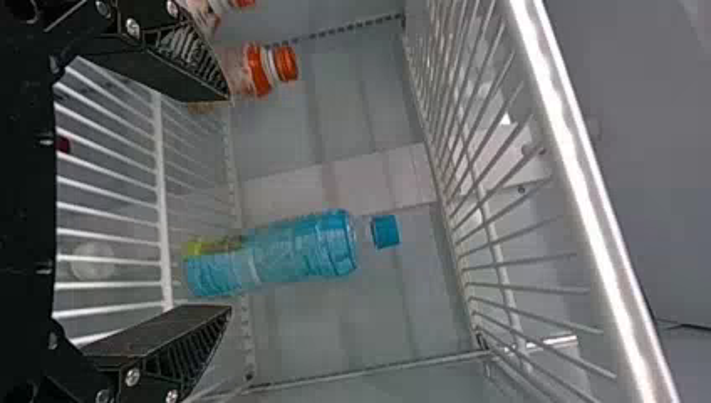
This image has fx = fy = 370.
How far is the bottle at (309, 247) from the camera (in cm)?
34.1
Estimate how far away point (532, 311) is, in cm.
45.1
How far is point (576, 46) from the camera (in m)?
0.450
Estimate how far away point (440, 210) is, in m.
0.489
